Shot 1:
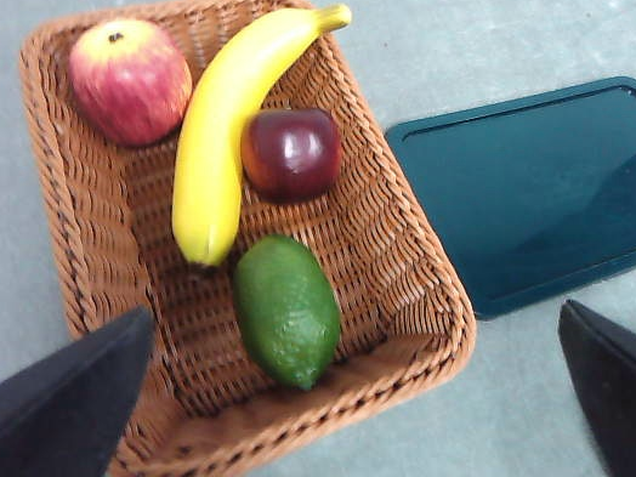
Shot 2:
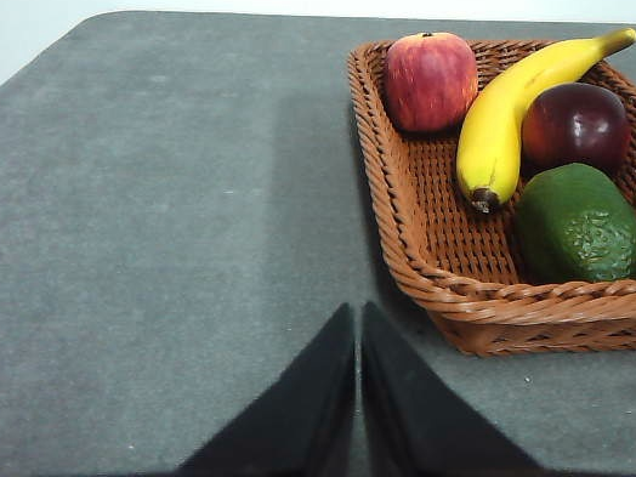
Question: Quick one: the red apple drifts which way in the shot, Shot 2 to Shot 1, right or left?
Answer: left

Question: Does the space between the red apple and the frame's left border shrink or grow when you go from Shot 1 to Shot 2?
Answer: grow

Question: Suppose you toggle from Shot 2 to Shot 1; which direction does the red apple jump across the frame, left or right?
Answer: left

